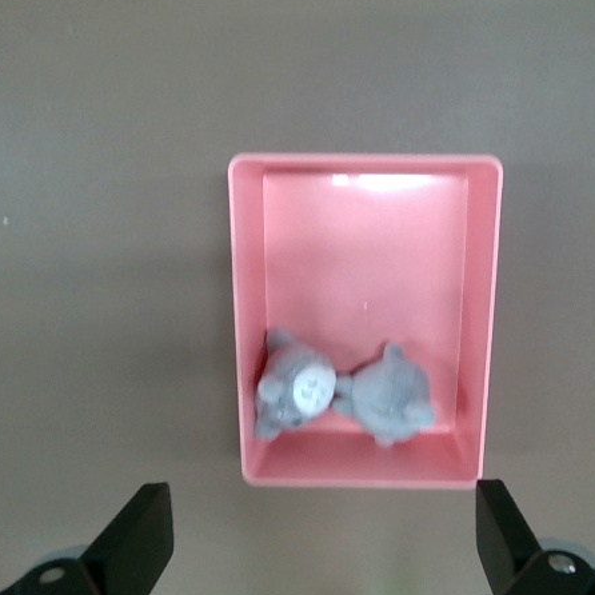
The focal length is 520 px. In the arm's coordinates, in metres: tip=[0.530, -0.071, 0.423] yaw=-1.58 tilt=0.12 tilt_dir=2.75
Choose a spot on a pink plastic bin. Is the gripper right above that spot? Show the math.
Pink plastic bin: pixel (362, 252)
Spot straight below the gripper: (361, 270)
Gap right in the picture ≈ 0.002 m
Gap up in the picture ≈ 0.019 m
Picture right, in the arm's axes = (cos(yaw), sin(yaw)) = (cos(-1.58), sin(-1.58)) = (-0.009, -1.000)
Picture up, in the arm's axes = (-sin(yaw), cos(yaw)) = (1.000, -0.009)
Move = gap right × picture right + gap up × picture up = 0.002 × (-0.009, -1.000) + 0.019 × (1.000, -0.009) = (0.019, -0.002) m
Target = tip + move = (0.530, -0.071) + (0.019, -0.002) = (0.549, -0.073) m
Length of the move = √(0.019² + (-0.002)²) = 0.019 m
Lined up (within 0.02 m)? 0.019 < 0.02, so yes
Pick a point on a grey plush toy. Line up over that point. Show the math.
Grey plush toy: pixel (386, 396)
Spot straight below the gripper: (361, 270)
Gap right in the picture ≈ 0.026 m
Gap up in the picture ≈ -0.123 m
Picture right, in the arm's axes = (cos(yaw), sin(yaw)) = (cos(-1.58), sin(-1.58)) = (-0.009, -1.000)
Picture up, in the arm's axes = (-sin(yaw), cos(yaw)) = (1.000, -0.009)
Move = gap right × picture right + gap up × picture up = 0.026 × (-0.009, -1.000) + (-0.123) × (1.000, -0.009) = (-0.123, -0.025) m
Target = tip + move = (0.530, -0.071) + (-0.123, -0.025) = (0.407, -0.096) m
Length of the move = √((-0.123)² + (-0.025)²) = 0.126 m
Already lined up (within 0.02 m)? 0.126 ≥ 0.02, so no
